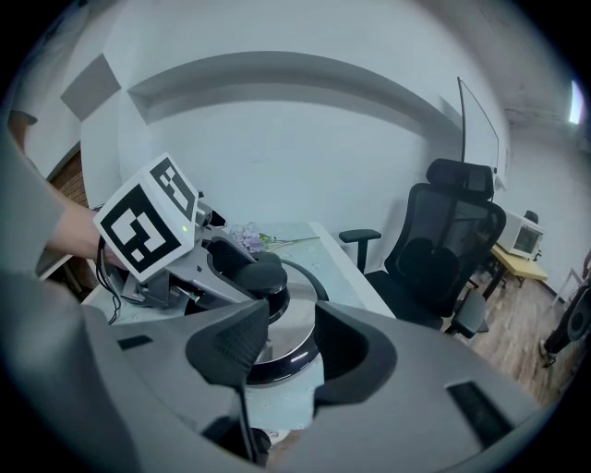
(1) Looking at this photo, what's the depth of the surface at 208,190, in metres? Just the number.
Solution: 0.584
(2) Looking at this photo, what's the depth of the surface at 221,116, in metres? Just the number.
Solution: 0.465
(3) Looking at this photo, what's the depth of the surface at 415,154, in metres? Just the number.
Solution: 0.677
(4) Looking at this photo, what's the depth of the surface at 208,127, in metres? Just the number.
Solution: 0.470
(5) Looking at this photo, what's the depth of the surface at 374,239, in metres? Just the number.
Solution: 0.882
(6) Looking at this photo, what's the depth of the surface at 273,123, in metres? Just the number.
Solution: 0.521
